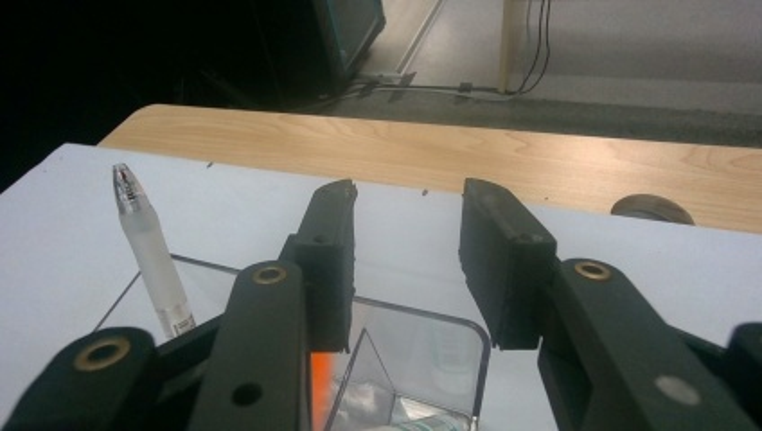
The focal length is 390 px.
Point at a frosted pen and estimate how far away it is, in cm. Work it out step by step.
Pixel: (150, 252)
Edge pixels: (134, 255), (164, 243)
Size in the image = sqrt((164 - 134)^2 + (255 - 243)^2) = 32 px
True size ≈ 1.1 cm
Distance = focal length * true size / size in the image = 390 * 1.1 / 32 = 13.4 cm
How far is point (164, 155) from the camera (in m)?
0.409
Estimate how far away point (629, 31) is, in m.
1.625
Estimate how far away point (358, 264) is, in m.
0.257
